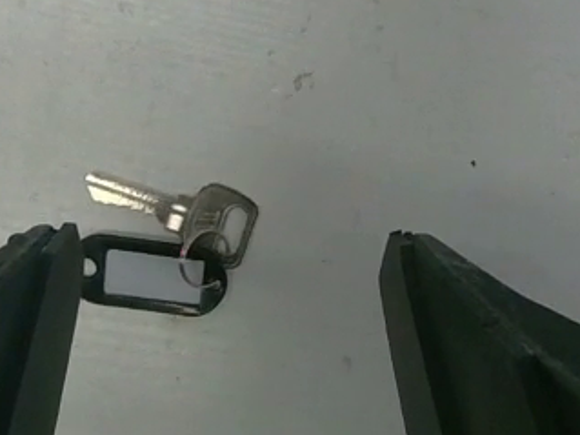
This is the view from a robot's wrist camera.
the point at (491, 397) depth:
9 centimeters.
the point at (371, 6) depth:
23 centimeters.
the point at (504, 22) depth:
24 centimeters.
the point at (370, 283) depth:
25 centimeters.
